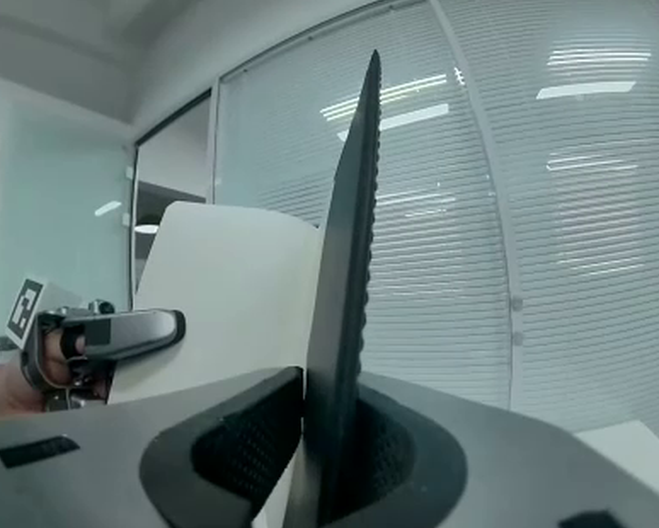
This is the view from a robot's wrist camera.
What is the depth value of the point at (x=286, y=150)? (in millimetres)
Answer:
1015 mm
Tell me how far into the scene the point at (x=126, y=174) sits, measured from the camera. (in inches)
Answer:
57.9 in
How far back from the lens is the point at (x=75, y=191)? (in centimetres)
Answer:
118.0 cm
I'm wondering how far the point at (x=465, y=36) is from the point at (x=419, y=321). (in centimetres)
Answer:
106.9 cm
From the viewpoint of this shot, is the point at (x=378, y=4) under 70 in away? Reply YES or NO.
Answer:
YES
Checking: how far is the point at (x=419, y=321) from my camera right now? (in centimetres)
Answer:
80.4 cm
